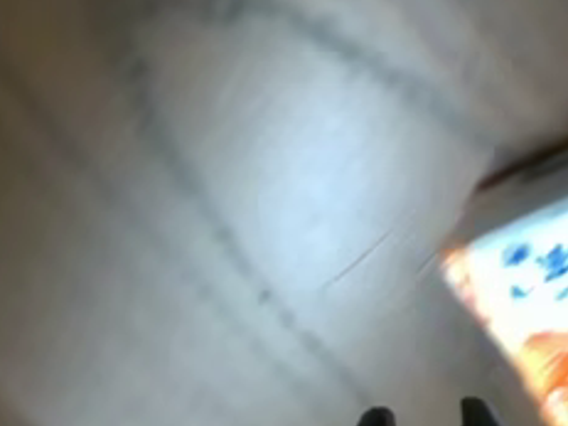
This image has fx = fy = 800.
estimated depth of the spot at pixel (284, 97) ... 7 inches
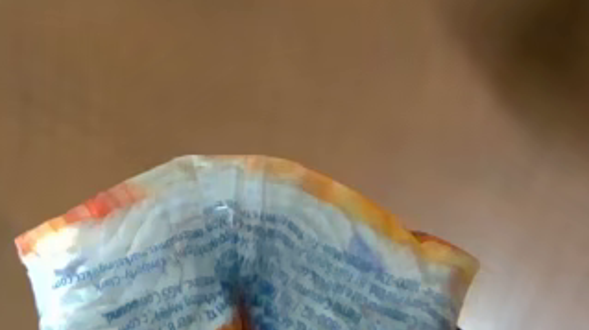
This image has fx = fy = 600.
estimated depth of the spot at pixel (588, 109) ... 6 inches
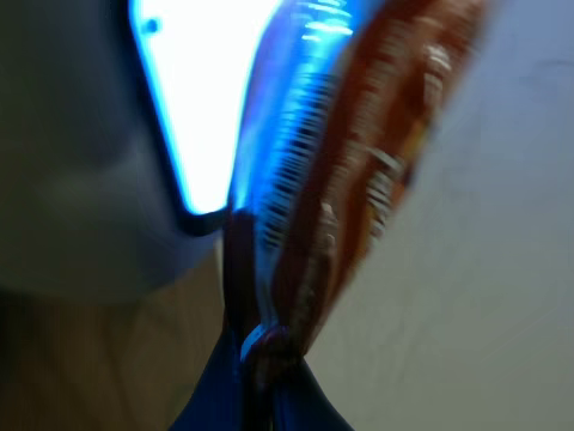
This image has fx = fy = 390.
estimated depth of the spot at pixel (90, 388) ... 7 inches
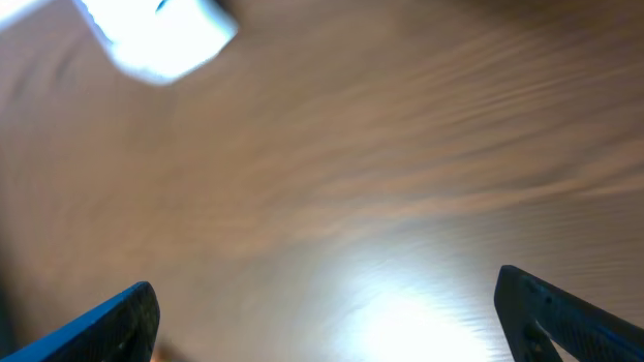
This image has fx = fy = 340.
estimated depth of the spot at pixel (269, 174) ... 13 inches
